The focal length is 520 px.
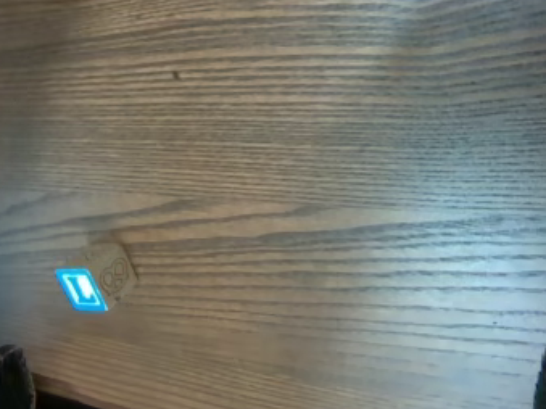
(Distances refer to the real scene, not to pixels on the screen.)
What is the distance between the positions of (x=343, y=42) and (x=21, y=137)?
0.216m

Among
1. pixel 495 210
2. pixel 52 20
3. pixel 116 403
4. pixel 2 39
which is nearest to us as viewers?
pixel 495 210

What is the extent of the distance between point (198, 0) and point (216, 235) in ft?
0.408

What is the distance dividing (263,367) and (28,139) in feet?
0.661

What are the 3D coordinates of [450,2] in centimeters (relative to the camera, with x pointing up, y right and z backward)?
(7.3, 6.4, -18.4)

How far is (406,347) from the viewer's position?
0.270m

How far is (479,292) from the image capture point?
0.236m

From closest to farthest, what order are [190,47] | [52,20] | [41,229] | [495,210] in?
[495,210], [190,47], [52,20], [41,229]

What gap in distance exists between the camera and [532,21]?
176 millimetres

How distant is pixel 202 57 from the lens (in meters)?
0.238

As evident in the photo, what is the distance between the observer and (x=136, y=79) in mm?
261

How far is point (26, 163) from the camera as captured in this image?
33.1cm

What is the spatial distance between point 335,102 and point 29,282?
29.2cm

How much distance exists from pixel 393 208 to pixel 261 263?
0.275 feet

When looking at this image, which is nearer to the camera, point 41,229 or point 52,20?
point 52,20

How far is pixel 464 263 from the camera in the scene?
0.763ft

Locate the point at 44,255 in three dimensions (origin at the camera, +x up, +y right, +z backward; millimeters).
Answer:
(-35, -161, -371)

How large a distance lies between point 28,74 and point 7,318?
23.8cm

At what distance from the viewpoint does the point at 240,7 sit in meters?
0.219

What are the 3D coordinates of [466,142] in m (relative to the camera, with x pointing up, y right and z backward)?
(0.025, 0.077, -0.206)

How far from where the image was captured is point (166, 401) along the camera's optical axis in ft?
1.296

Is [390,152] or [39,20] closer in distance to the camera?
[390,152]
